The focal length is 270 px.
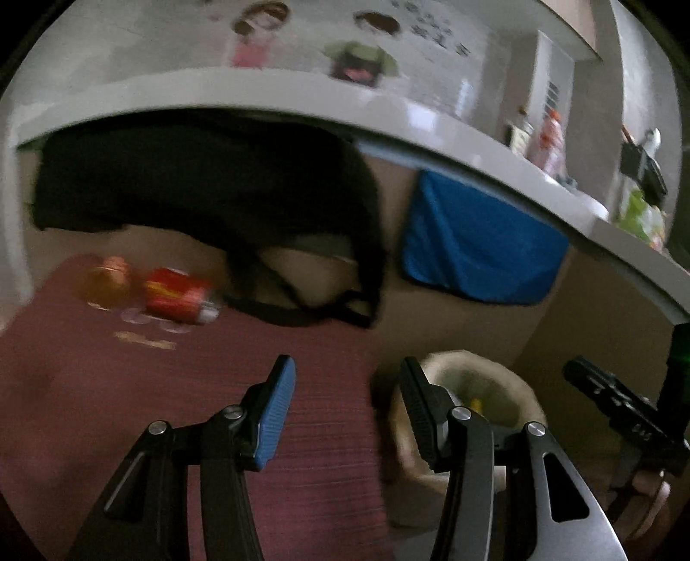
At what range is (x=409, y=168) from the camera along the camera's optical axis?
31.9 centimetres

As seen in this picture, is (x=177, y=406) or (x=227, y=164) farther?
(x=227, y=164)

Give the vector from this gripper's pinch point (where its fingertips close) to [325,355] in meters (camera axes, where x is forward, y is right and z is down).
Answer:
(0.211, -0.026, 0.050)

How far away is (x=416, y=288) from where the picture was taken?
40.7 centimetres

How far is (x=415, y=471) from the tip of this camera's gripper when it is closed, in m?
0.20

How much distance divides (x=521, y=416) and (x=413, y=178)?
1.308 feet

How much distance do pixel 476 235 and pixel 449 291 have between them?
100 millimetres

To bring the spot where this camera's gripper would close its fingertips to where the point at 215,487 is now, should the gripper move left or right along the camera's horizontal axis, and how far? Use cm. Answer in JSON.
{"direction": "left", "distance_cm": 3.1}

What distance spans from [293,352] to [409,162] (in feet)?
0.96

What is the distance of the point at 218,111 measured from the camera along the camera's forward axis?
25.0cm

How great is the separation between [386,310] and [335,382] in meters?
0.16

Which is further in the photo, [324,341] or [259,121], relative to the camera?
[324,341]

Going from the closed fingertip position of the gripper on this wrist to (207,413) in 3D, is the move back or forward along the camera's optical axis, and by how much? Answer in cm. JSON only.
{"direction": "forward", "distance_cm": 8.9}

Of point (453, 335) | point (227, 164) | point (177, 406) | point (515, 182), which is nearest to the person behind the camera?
point (177, 406)

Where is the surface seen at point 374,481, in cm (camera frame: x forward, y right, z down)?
(20.3, 2.7, 18.0)

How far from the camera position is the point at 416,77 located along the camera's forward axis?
663 millimetres

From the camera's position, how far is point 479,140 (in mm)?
276

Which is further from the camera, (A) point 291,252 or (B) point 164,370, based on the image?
(A) point 291,252

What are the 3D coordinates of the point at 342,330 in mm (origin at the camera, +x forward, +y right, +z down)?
(395, -4, 58)

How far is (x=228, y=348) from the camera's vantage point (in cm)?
30.6

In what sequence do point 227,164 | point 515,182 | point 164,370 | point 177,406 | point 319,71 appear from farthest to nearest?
point 319,71 → point 515,182 → point 227,164 → point 164,370 → point 177,406

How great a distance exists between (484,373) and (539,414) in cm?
12.6

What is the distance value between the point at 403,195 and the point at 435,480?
35.3 cm

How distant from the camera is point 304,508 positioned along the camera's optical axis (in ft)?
0.54

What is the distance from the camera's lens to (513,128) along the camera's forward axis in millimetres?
529

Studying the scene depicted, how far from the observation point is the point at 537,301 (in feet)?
1.43

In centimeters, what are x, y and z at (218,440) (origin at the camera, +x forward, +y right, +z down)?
(6.1, -3.6, 4.3)
